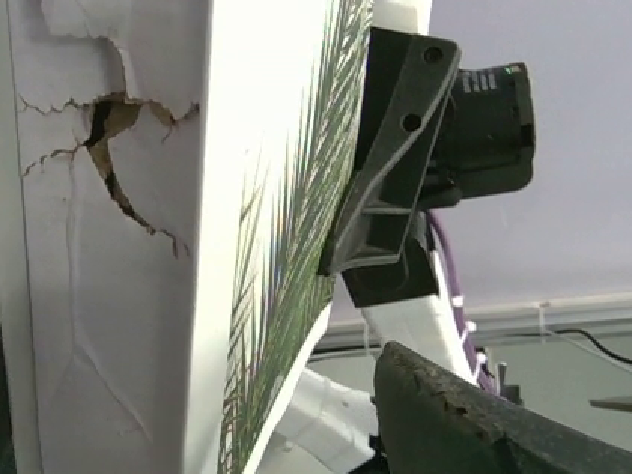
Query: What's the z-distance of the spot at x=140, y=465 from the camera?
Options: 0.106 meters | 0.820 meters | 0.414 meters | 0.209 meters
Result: 0.106 meters
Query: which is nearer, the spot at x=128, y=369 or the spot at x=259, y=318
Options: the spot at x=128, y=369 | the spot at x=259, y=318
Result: the spot at x=128, y=369
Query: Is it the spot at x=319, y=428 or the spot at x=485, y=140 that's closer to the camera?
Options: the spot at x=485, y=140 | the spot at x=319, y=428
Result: the spot at x=485, y=140
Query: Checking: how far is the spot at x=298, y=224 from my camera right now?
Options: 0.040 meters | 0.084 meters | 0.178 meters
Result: 0.178 meters
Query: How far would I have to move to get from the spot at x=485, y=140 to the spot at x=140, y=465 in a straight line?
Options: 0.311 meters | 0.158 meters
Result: 0.311 meters
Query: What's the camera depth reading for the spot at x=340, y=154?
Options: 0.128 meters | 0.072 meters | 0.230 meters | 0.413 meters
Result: 0.230 meters
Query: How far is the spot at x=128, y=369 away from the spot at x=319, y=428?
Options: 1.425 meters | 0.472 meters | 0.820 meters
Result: 0.472 meters
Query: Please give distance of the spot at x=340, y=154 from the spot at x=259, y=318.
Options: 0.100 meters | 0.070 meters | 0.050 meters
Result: 0.100 meters
